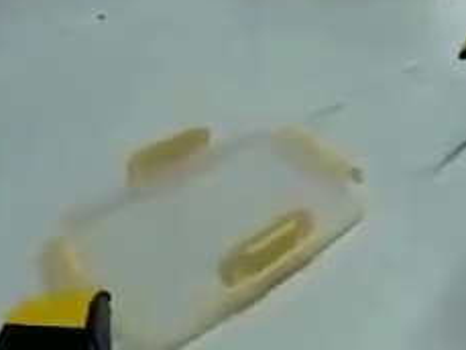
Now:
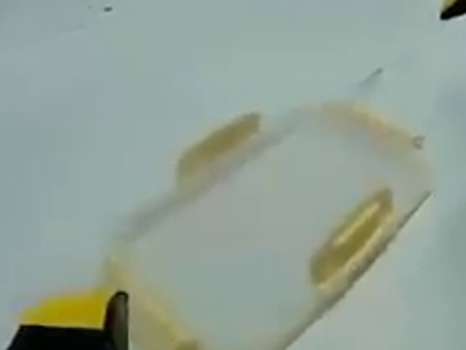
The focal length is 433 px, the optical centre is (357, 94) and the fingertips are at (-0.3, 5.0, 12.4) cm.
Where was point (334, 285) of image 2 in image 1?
[245, 291]
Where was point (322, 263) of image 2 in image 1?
[232, 268]
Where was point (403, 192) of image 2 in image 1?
[330, 217]
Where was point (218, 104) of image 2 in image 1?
[181, 117]
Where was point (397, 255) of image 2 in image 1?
[313, 273]
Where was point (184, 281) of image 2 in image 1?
[119, 269]
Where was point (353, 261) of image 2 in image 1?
[266, 271]
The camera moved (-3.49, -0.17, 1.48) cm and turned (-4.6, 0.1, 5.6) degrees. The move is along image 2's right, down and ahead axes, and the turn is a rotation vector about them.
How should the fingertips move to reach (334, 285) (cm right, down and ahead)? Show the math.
Match in image 1: (245, 291)
Lens distortion: too large to triangulate
Depth by eye ≈ 18.5 cm
Right of the camera ≈ -1.0 cm
Down from the camera ≈ 8.8 cm
From the fingertips = (right, down, depth) - fingertips = (-1.0, 8.8, 18.5) - (-0.3, 5.0, 12.4) = (-0.7, 3.8, 6.1) cm
Would the fingertips close on that exact spot? no
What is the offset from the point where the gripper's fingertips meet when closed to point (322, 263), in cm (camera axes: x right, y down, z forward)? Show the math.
Match in image 1: (232, 268)
Lens distortion: too large to triangulate
Depth by eye ≈ 17.6 cm
Right of the camera ≈ -1.5 cm
Down from the camera ≈ 7.3 cm
From the fingertips = (right, down, depth) - fingertips = (-1.5, 7.3, 17.6) - (-0.3, 5.0, 12.4) = (-1.2, 2.3, 5.2) cm
Would the fingertips close on that exact spot? no
